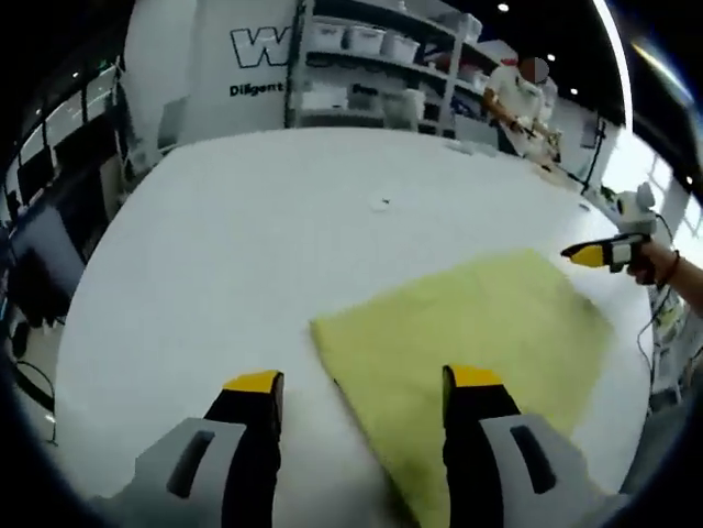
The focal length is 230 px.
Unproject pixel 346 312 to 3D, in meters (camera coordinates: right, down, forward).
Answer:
(-0.008, 0.040, 0.189)

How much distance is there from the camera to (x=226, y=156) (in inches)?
17.97

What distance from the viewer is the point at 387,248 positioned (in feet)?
0.852

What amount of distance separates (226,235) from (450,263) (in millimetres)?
264

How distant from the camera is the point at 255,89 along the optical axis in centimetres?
163.0

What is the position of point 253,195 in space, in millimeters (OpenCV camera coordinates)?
(-158, -104, 320)

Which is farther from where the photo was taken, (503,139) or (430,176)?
(503,139)

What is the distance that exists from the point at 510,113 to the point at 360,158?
4.450 ft

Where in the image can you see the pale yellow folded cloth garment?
(472, 341)

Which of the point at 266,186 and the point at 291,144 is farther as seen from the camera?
the point at 291,144

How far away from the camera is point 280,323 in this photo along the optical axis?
0.174 m

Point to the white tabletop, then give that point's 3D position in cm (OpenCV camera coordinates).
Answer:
(242, 230), at (-13.7, -4.0, 25.4)

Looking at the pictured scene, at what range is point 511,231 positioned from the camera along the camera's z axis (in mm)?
344

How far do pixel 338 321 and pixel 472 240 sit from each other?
8.93 inches

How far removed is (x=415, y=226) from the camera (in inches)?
11.92

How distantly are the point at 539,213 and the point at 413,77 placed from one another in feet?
8.857

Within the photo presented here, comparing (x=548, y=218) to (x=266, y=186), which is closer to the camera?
(x=266, y=186)

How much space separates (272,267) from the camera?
0.711 ft

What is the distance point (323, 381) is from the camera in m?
0.145
